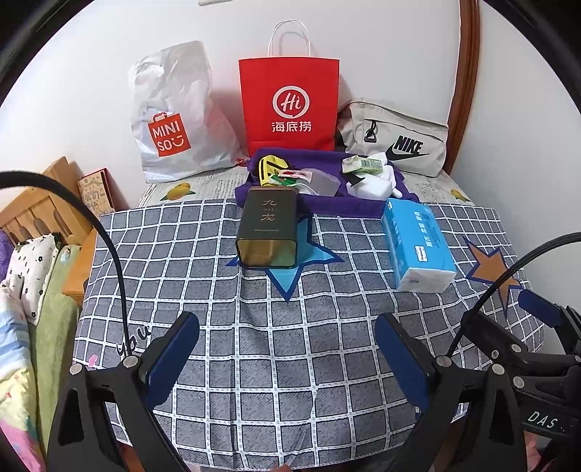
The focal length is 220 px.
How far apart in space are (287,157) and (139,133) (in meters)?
0.370

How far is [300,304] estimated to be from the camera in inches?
10.99

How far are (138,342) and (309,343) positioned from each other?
227 millimetres

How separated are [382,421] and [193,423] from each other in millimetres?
212

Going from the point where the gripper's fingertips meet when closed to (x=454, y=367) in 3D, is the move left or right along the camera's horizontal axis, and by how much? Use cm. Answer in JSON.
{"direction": "right", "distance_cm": 6.4}

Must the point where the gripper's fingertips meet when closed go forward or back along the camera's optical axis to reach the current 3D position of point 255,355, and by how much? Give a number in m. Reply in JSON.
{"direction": "forward", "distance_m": 0.104}

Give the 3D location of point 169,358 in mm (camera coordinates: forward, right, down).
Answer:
(74, -48, 43)

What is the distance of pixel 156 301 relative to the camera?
278 millimetres

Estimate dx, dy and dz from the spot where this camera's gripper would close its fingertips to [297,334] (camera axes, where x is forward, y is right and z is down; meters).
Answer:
(0.126, 0.014, 0.065)

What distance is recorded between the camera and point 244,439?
17.4 cm

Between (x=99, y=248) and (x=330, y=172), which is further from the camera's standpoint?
(x=330, y=172)

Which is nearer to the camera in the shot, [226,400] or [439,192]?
[226,400]

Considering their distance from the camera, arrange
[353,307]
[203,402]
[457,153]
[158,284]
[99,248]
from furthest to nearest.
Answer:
[457,153], [99,248], [158,284], [353,307], [203,402]

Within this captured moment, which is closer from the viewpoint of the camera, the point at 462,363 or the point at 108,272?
the point at 462,363

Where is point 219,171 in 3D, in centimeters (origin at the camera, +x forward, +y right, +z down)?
(51.5, -16.9, -20.2)

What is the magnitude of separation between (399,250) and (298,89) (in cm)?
41.1

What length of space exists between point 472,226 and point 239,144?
0.634m

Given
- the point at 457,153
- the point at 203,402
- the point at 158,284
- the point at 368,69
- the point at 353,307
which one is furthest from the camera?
the point at 457,153

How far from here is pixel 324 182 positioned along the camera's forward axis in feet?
1.419

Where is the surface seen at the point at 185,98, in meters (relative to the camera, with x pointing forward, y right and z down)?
(0.335, -0.204, -0.308)

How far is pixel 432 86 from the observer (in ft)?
1.559

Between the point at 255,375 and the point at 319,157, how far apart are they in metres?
0.489

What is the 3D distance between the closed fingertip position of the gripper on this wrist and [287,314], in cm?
14.8

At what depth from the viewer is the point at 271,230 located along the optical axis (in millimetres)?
288

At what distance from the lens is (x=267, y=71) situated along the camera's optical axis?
37.4cm

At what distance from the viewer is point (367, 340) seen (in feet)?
0.823

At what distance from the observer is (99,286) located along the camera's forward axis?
0.932 feet
